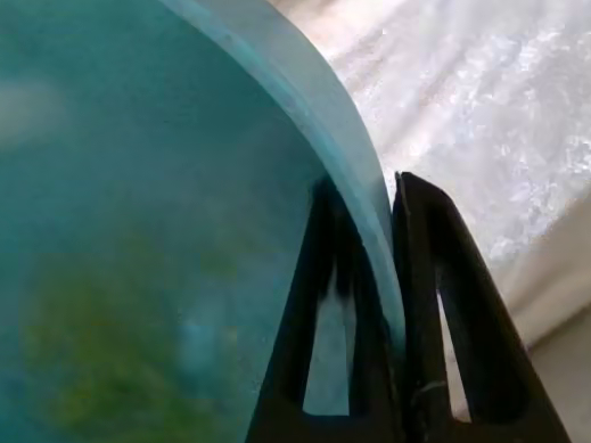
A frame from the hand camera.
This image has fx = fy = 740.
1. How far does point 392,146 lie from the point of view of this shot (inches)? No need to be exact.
Seen from the camera, point 392,146 lies at a depth of 16 inches.
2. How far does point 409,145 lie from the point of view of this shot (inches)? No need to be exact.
Seen from the camera, point 409,145 lies at a depth of 16 inches.
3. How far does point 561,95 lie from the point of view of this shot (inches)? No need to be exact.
Seen from the camera, point 561,95 lies at a depth of 16 inches.
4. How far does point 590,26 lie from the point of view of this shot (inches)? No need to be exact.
Seen from the camera, point 590,26 lies at a depth of 15 inches.
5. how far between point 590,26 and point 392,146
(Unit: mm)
The 3D distance between point 590,26 and point 392,146 comes to 123 millimetres.
